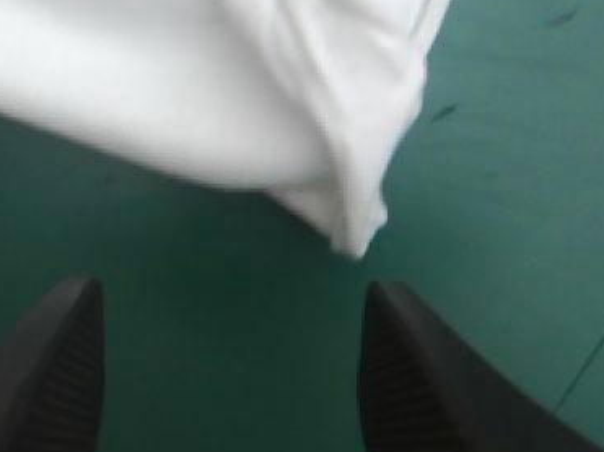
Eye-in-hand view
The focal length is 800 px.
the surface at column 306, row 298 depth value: 7.6 inches
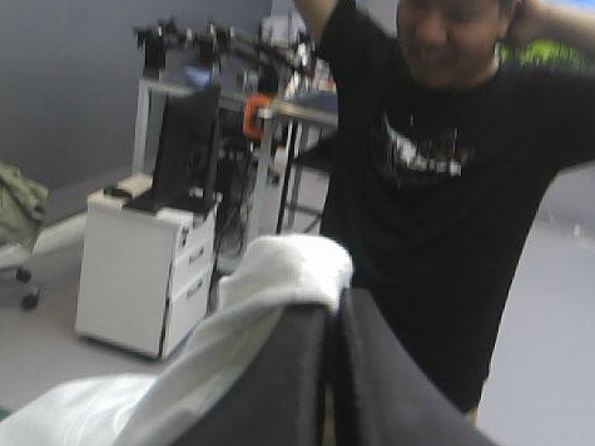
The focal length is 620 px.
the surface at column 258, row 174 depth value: 130.5 inches
